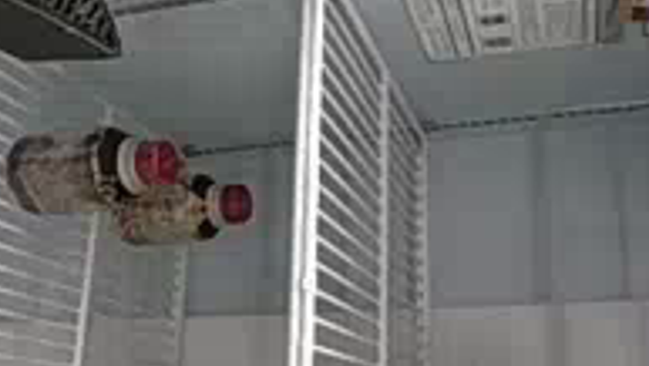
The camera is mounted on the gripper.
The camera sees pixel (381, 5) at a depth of 57.4 cm.
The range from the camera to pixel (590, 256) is 71.1 cm.
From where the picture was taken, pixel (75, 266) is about 69.0 cm away.
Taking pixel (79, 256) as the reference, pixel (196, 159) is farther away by 18.0 cm.
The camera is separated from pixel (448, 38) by 61.5 cm.
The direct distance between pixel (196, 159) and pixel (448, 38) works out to 37.6 cm.
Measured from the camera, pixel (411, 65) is 65.8 cm away.
